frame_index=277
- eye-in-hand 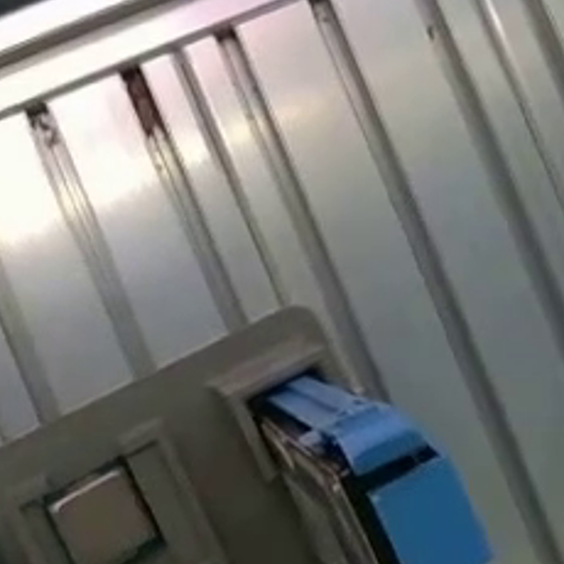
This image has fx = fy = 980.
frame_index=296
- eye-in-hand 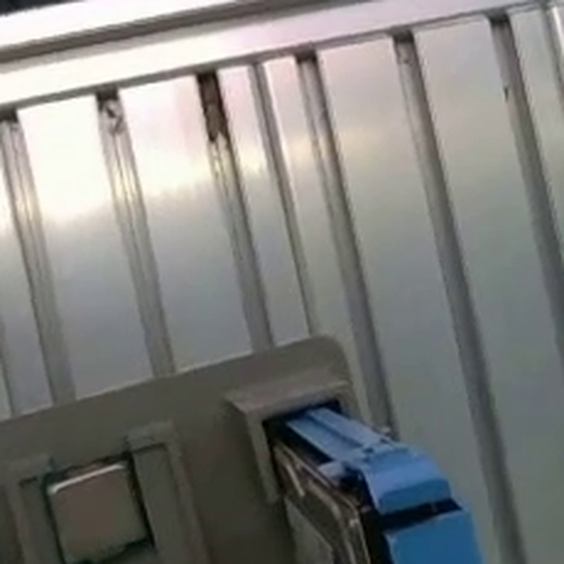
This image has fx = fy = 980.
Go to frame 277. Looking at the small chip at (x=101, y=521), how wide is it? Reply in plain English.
It's about 0.031 meters across.
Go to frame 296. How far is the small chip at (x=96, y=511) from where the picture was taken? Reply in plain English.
Close to 0.357 meters.
